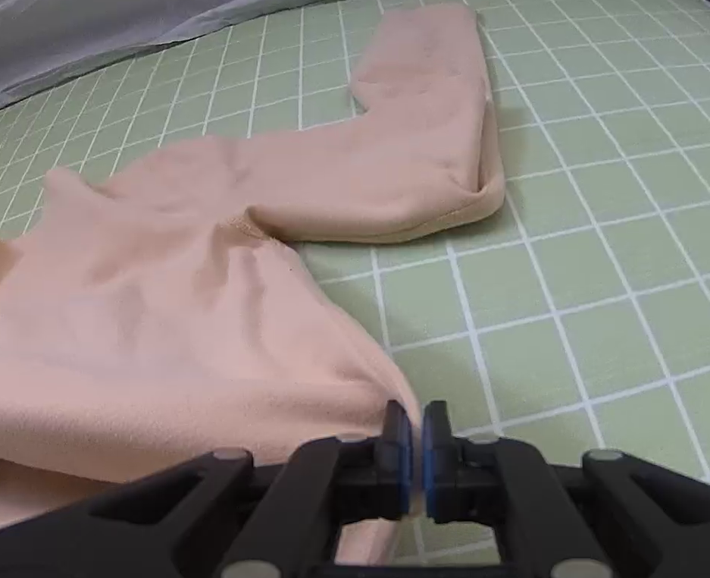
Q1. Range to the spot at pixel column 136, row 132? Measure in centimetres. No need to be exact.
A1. 44 centimetres

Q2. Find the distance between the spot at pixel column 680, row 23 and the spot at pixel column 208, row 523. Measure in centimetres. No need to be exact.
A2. 51 centimetres

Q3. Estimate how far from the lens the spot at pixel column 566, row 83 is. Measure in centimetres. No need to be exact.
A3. 36 centimetres

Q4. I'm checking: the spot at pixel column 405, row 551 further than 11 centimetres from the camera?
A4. Yep

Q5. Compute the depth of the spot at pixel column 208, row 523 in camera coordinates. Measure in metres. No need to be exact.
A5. 0.07 metres

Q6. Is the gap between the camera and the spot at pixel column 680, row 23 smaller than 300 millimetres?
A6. Nope

